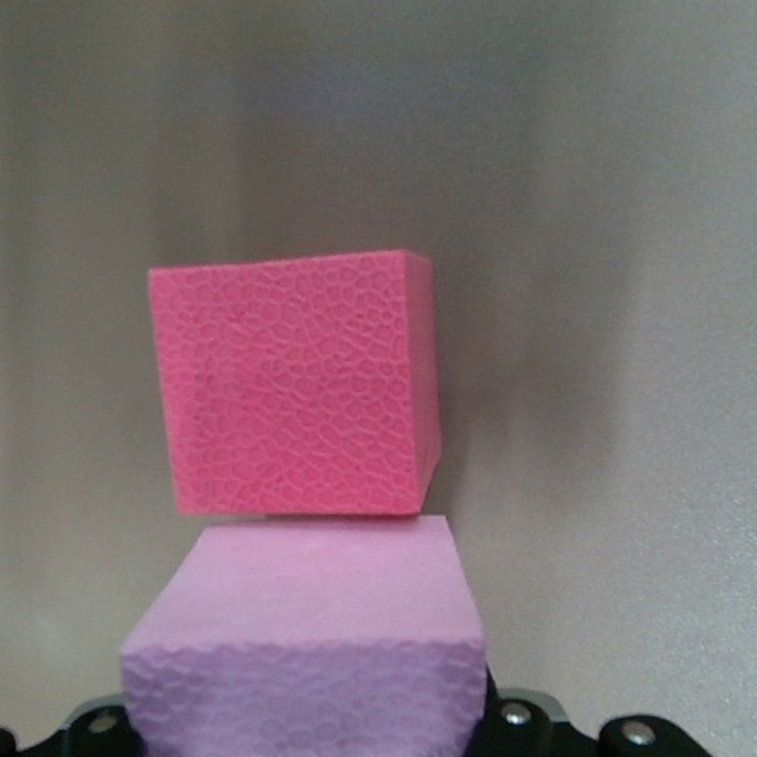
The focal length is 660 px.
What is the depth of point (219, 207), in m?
0.222
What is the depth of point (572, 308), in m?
0.189
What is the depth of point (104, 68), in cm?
23.0
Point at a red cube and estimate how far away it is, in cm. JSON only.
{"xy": [296, 384], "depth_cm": 14.9}
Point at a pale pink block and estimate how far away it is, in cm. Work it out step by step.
Location: (308, 671)
Edges: (123, 680), (486, 662)
Apparent size = sqrt((486 - 123)**2 + (680 - 662)**2) = 363 px
Actual size ~ 5.9 cm
Distance = focal length * actual size / apparent size = 660 * 5.9 / 363 = 10.7 cm
